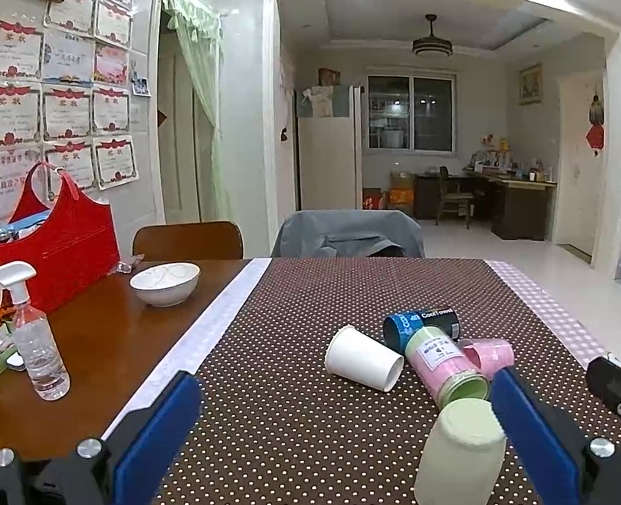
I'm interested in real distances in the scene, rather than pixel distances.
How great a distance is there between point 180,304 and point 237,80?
7.056ft

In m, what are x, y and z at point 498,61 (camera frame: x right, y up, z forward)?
(2.776, 2.987, 4.261)

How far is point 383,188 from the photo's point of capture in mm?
5181

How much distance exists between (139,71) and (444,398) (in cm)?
172.9

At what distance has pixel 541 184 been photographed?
345.4 cm

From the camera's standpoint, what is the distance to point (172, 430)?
0.089 m

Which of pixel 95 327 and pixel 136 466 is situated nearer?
pixel 136 466

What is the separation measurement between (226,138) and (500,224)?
3.150 metres

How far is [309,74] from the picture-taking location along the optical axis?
4.146 m

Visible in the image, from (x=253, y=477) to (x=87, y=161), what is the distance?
125.0 centimetres

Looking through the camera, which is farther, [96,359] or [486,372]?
[96,359]

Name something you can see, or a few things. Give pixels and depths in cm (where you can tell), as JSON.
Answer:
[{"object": "white paper cup", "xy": [364, 358], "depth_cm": 43.1}, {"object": "pink-and-green canister", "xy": [447, 364], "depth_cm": 38.0}, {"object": "bowl", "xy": [165, 284]}, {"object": "pink roll", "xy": [489, 355], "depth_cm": 40.4}, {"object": "blue can", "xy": [399, 329], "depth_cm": 48.3}, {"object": "dotted brown tablecloth", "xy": [295, 462], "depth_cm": 32.5}]

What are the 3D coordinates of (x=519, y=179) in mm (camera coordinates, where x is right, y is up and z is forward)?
(2513, 933, 3681)

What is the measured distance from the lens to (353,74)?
4.690m

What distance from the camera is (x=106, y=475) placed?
2.40 inches

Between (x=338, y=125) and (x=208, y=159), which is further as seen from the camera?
(x=338, y=125)

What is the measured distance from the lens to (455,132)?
4.775 meters

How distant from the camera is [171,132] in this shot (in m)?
2.337
